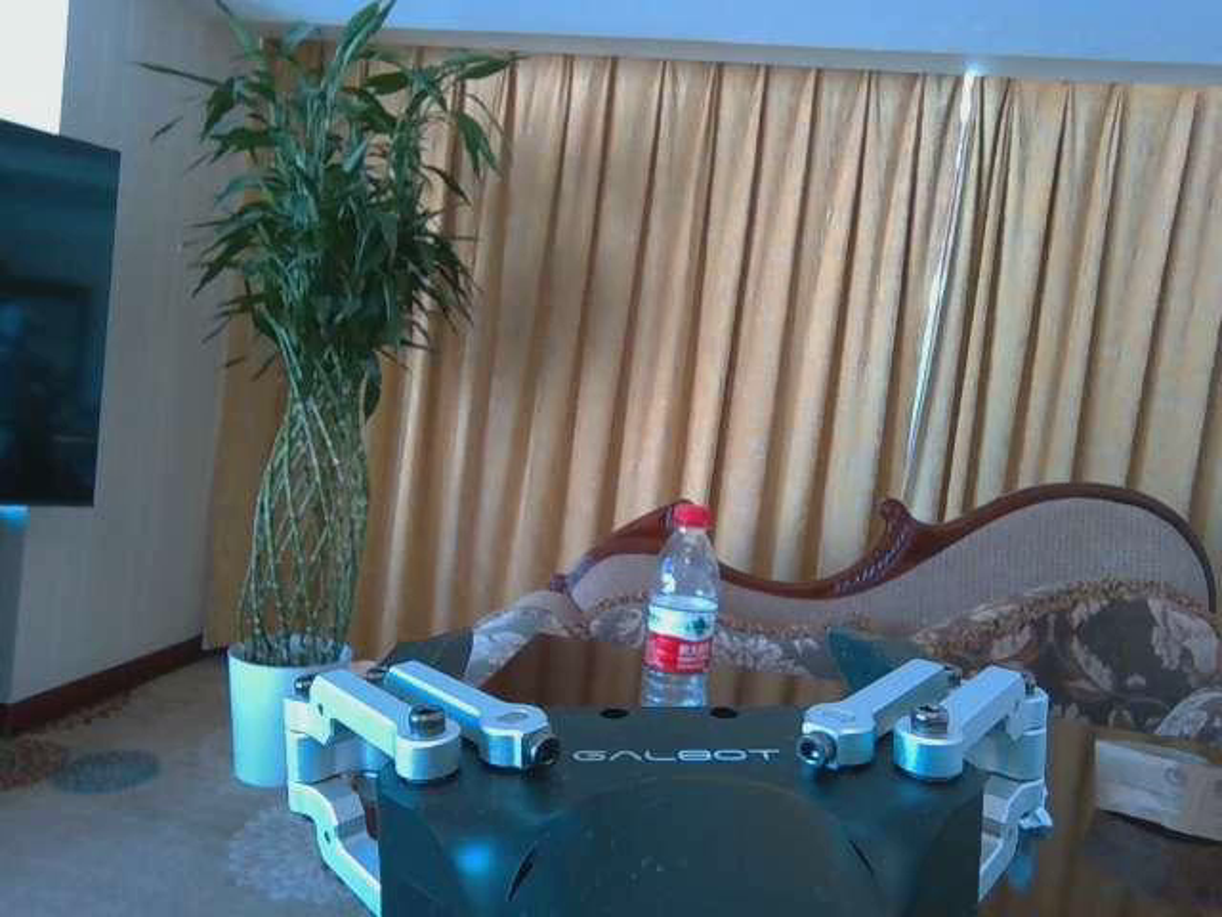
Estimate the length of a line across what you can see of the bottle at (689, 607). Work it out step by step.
Real size ~ 6.0 cm
Edge pixels: (650, 603), (717, 610)
Apparent size = sqrt((717 - 650)**2 + (610 - 603)**2) = 67 px
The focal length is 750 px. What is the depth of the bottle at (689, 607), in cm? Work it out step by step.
Depth = focal length * real size / apparent size = 750 * 6.0 / 67 = 67.2 cm
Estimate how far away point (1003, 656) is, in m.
1.719
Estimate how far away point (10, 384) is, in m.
1.857
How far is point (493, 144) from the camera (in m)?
2.663
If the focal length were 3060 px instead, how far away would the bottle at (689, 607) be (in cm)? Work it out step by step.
Depth = focal length * real size / apparent size = 3060 * 6.0 / 67 = 274.0 cm
